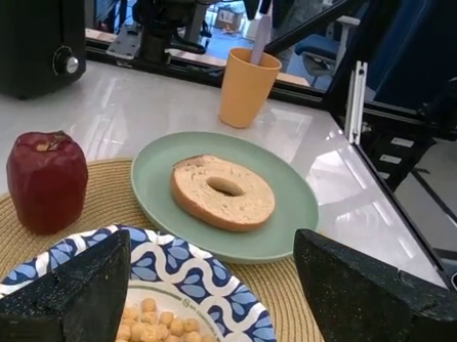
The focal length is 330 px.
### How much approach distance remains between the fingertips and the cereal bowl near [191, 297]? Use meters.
For the fingertips to be even with the cereal bowl near [191, 297], the arm must advance 0.105 m.

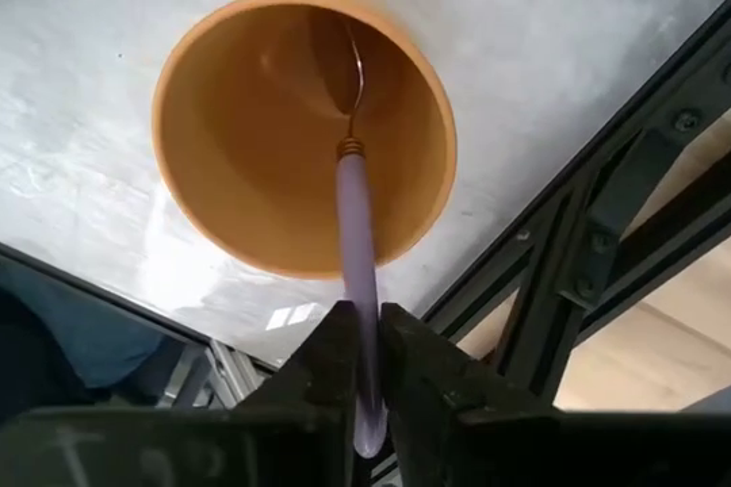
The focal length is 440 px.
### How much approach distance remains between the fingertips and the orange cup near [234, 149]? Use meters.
For the fingertips to be even with the orange cup near [234, 149], the arm must advance 0.053 m.

